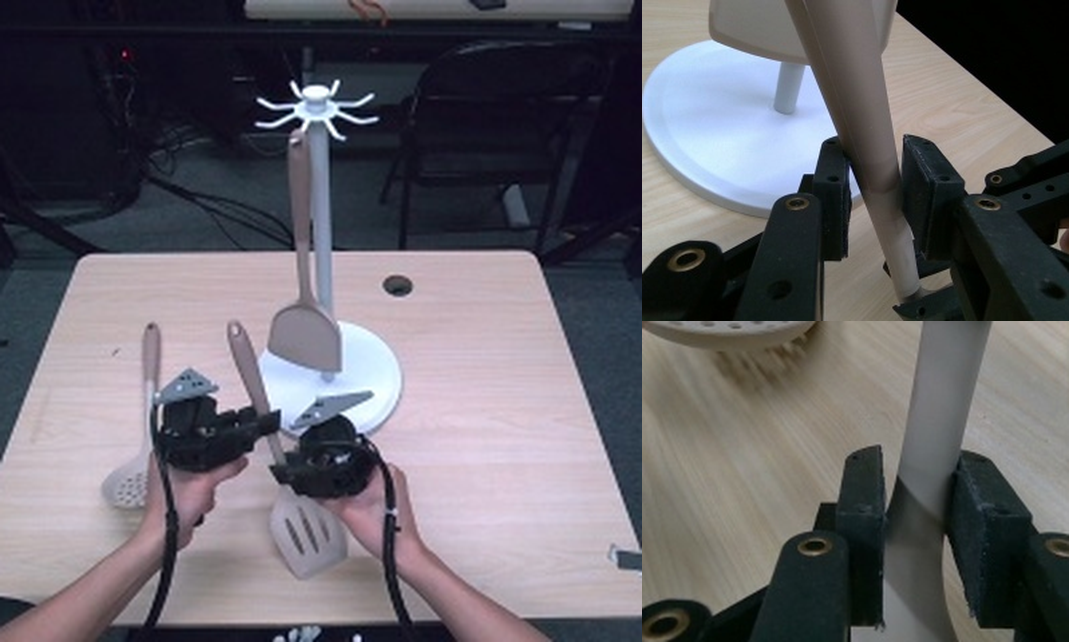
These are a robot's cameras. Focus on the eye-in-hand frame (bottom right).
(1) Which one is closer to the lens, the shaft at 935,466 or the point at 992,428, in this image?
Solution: shaft at 935,466
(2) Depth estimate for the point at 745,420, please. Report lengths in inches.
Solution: 8.4
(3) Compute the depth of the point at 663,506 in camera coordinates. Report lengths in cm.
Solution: 20.2
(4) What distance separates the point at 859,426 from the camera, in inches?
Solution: 7.6
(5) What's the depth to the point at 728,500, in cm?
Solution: 19.4
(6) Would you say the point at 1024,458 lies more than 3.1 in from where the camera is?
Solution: yes
